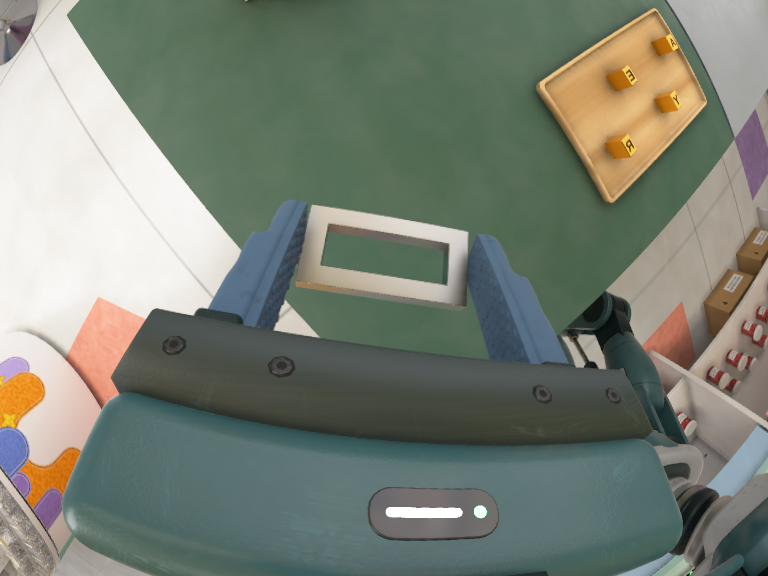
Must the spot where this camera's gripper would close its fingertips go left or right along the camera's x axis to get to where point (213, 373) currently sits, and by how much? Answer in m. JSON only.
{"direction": "left", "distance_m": 0.031}

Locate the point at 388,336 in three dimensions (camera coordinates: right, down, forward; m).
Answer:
(0.004, 0.041, 0.305)

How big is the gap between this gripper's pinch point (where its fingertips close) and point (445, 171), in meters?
0.15

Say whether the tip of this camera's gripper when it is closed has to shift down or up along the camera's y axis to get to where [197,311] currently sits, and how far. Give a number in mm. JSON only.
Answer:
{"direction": "down", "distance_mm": 27}

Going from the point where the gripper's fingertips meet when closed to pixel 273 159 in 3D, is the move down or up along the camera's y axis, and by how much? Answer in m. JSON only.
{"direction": "up", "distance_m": 0.079}

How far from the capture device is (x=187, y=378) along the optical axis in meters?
0.05

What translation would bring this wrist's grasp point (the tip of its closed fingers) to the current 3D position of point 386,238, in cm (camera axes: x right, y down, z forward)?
(-0.1, 0.0, 0.7)

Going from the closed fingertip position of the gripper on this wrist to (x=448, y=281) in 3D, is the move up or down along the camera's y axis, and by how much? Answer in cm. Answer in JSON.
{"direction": "down", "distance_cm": 1.9}

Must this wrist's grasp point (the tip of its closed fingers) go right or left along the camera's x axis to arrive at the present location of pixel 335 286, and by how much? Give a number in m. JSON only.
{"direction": "left", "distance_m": 0.022}

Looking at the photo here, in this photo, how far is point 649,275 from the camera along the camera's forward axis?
1.28 m

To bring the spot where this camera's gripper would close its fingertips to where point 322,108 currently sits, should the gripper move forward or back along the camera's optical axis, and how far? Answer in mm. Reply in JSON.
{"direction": "forward", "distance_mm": 103}

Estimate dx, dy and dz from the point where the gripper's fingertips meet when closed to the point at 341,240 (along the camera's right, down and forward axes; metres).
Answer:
(-0.036, -0.016, 0.130)

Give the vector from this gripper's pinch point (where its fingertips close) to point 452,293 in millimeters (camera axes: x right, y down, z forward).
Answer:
(26, 24, -2)

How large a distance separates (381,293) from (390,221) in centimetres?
3.3

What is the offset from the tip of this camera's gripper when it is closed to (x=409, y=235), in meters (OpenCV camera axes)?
(0.009, -0.001, 0.004)

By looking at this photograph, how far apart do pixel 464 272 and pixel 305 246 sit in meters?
0.07

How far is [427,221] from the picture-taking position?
28.4 centimetres

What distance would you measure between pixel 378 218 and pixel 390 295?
0.115 feet

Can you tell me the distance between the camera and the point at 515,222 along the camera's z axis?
11.42 inches

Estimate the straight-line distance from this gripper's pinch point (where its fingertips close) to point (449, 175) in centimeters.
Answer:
15.1
